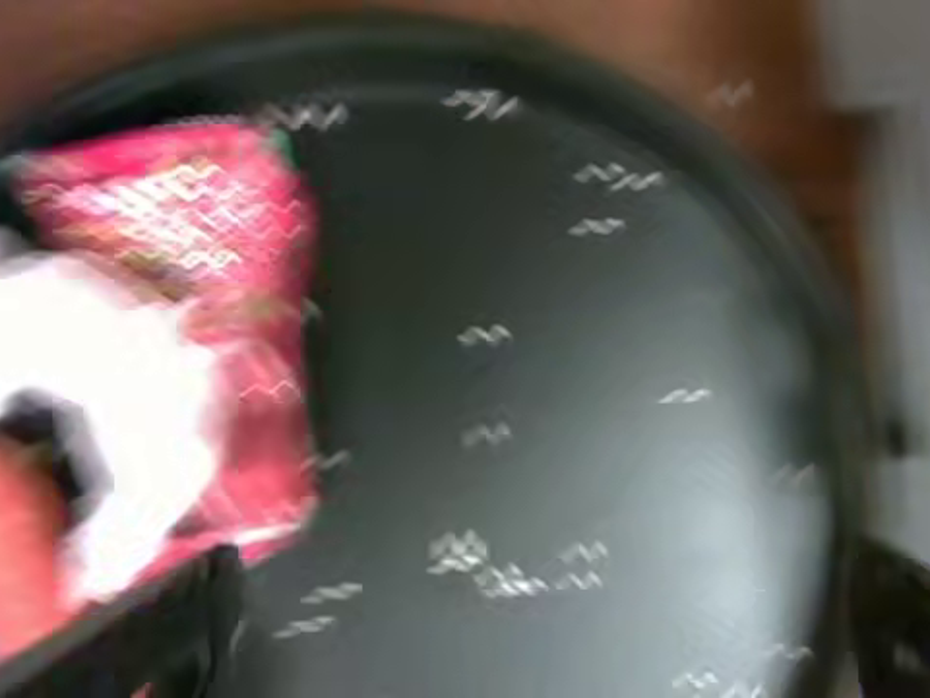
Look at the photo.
Which sideways direction should the gripper take to stay clear of the white tissue at [99, 353]?
A: left
B: right
Answer: B
Is the red wrapper at [200, 291] located at a straight-line distance greater than 86 millimetres from the gripper's fingertips?
A: No
B: Yes
Answer: B
After the gripper moves 150 millimetres in its pointing direction, are the fingertips short of the point level with the white tissue at [99, 353]?
A: No
B: Yes
Answer: A
